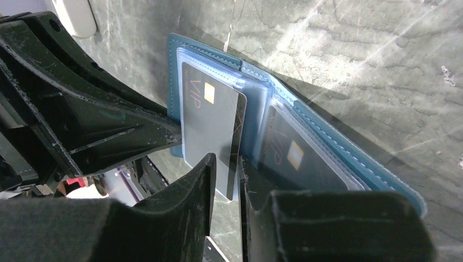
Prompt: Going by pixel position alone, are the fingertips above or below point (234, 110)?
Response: Below.

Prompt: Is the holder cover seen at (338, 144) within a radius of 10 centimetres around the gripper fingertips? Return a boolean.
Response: true

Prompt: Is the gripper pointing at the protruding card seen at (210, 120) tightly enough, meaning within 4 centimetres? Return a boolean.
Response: true

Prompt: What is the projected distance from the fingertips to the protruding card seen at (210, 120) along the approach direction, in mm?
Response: About 16 millimetres.

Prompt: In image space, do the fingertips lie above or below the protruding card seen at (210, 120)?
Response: Below.

